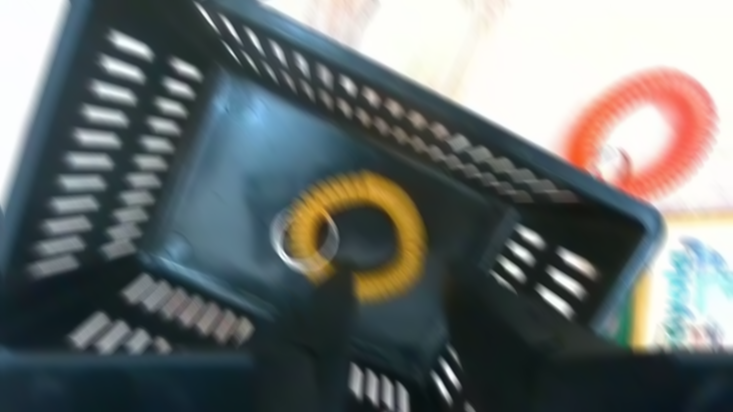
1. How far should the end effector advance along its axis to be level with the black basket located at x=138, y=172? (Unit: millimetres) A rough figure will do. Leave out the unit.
28
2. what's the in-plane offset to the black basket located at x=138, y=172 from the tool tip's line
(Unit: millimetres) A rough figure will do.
90 left, then 24 up
